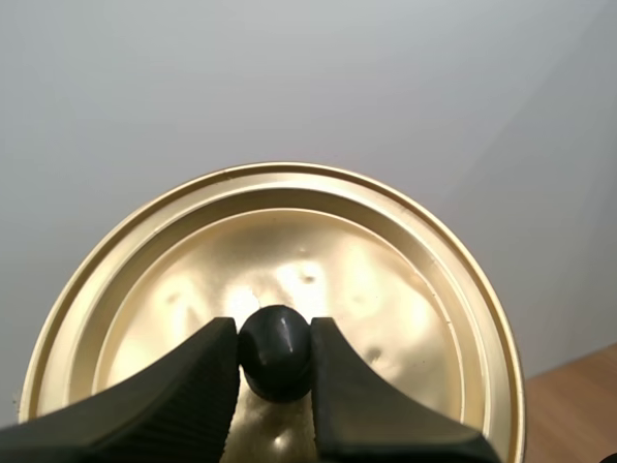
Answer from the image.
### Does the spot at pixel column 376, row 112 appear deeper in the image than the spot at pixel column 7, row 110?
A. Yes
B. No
A

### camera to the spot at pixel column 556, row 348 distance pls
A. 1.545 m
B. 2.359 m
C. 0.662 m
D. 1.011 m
C

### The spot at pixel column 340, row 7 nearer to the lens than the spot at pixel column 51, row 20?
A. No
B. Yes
A

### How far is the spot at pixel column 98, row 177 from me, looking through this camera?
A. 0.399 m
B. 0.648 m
A

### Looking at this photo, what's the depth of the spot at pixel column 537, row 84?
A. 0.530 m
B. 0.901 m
A

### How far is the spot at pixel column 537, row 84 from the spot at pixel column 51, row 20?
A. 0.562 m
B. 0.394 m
A

